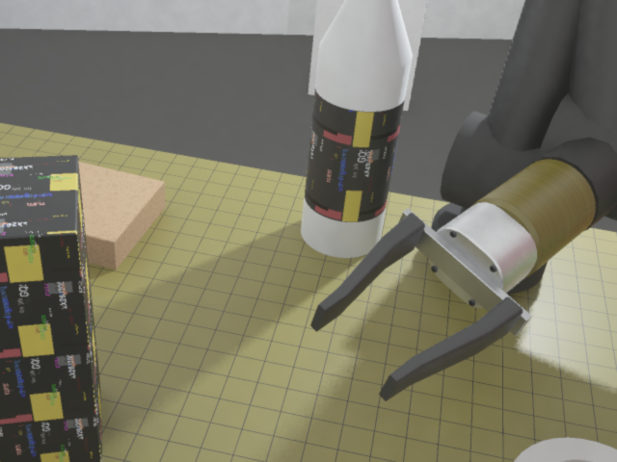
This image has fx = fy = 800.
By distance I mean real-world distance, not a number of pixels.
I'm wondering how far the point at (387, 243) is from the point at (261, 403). about 16.3 cm
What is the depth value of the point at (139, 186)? about 74.2 cm
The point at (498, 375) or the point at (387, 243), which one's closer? the point at (387, 243)
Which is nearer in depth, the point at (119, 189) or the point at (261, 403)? the point at (261, 403)
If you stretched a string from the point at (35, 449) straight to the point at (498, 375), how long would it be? about 34.5 cm
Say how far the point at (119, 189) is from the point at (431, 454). about 36.9 cm
